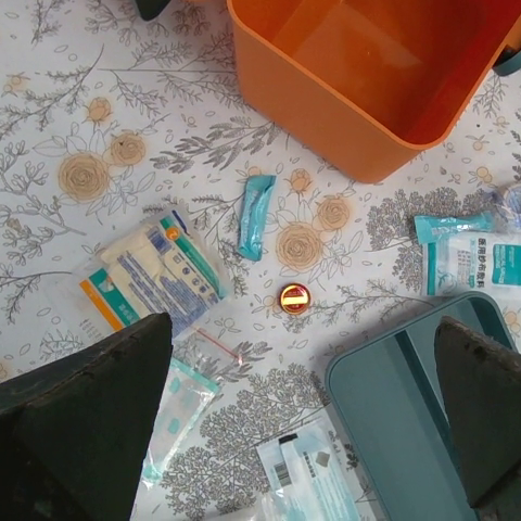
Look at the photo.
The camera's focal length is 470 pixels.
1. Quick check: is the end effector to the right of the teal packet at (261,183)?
yes
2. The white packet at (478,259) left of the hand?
no
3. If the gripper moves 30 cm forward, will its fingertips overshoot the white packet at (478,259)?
yes
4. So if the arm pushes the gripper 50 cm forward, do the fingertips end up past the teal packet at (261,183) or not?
yes
